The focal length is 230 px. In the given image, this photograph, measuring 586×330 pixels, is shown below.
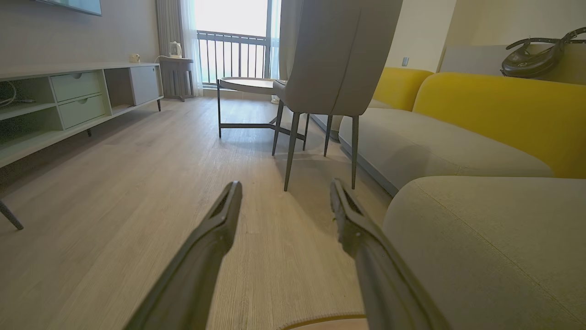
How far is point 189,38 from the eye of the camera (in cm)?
317.4

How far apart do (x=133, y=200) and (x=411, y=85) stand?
2124 mm

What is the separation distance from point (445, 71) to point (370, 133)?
128.9cm

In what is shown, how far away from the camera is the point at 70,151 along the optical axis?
53.70 inches

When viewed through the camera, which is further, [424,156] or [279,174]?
[279,174]

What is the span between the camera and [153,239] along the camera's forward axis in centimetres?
78.9

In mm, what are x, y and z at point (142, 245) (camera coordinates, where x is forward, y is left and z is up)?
(758, 517, -305)

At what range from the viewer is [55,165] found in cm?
119.4

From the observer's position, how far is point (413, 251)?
0.575 meters

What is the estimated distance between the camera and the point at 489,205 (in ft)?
1.615

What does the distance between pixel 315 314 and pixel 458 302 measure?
33.4 centimetres

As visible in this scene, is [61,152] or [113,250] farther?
[61,152]

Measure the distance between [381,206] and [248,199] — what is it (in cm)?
64.6

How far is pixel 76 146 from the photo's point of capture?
1.432 metres

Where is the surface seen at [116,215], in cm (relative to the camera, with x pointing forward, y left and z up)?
(88.2, 70.9, -23.4)

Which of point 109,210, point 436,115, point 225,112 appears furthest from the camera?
point 225,112

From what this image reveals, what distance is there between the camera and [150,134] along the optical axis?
1760 mm

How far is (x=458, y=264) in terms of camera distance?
1.476ft

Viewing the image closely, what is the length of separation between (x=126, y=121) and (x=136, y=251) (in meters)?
1.745

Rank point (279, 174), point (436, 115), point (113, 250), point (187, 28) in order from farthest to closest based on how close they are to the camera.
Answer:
point (187, 28) → point (436, 115) → point (279, 174) → point (113, 250)

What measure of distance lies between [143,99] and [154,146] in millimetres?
722

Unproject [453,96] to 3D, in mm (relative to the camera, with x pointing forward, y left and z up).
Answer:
(1499, -1104, 412)

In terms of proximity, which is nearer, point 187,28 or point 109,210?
point 109,210
